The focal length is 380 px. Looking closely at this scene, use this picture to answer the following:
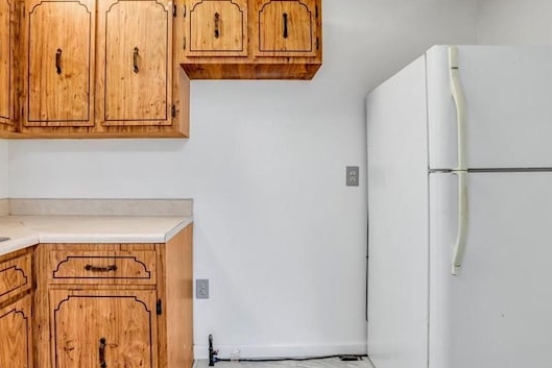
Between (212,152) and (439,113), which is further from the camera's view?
(212,152)

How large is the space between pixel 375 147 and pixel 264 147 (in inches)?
24.8

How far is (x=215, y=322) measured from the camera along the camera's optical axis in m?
2.27

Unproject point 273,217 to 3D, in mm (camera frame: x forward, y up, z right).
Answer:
(2298, -199, -15)

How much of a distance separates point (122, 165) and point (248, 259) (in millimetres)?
934

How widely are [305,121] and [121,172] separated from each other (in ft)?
3.71

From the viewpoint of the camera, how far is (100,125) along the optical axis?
74.8 inches

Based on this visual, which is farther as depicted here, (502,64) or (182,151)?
(182,151)

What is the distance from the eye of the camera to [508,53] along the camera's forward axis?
1.49 m

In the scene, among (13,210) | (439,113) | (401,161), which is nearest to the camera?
(439,113)

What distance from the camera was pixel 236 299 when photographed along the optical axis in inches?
90.0

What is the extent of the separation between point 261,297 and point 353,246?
630 millimetres

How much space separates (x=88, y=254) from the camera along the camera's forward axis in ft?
5.06

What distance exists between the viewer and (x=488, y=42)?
90.8 inches

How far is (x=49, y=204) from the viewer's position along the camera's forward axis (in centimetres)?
219

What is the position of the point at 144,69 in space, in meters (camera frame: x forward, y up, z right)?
(1.89, 0.57, -0.66)

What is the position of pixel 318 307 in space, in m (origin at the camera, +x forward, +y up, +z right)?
(2.33, -0.74, 0.25)

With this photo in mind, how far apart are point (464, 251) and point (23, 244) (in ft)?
5.50

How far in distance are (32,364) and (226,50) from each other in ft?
5.44

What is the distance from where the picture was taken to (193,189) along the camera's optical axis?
2.25 meters

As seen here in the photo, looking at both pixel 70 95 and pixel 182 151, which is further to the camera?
pixel 182 151

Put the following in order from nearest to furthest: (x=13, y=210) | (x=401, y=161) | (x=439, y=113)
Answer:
1. (x=439, y=113)
2. (x=401, y=161)
3. (x=13, y=210)

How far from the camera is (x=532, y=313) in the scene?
1521 mm
